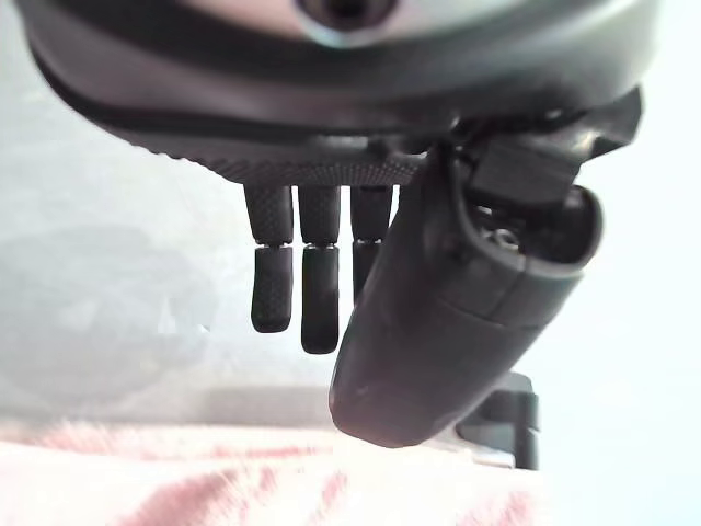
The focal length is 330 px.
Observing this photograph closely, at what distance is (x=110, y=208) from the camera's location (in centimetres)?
26.4

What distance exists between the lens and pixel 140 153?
283mm

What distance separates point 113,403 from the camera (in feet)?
0.721

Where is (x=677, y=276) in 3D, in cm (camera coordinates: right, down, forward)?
(31.1, 0.2, 31.2)

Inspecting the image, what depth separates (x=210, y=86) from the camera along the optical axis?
1.82 inches

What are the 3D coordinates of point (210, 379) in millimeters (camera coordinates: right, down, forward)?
(-99, 74, 234)

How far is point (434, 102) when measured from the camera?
0.045 m

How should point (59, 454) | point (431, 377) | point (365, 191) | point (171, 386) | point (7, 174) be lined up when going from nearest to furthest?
1. point (431, 377)
2. point (365, 191)
3. point (59, 454)
4. point (171, 386)
5. point (7, 174)

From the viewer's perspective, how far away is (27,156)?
26.8 centimetres

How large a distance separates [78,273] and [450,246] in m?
0.293

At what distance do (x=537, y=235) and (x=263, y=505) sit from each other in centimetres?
18.6

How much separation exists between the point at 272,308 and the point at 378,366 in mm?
77

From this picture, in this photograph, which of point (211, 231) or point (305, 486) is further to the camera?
point (211, 231)

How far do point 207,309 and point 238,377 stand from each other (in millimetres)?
56

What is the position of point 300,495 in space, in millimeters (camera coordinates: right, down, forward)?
(-26, 115, 173)

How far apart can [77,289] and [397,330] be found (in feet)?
0.901

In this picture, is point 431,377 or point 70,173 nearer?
point 431,377

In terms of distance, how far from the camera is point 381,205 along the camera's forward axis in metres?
0.135

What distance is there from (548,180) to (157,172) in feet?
1.015

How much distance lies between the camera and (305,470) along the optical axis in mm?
182

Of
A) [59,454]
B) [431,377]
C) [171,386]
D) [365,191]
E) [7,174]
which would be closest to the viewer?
[431,377]

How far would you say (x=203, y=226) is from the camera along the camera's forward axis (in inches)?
10.62

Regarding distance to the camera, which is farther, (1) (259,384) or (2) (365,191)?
(1) (259,384)
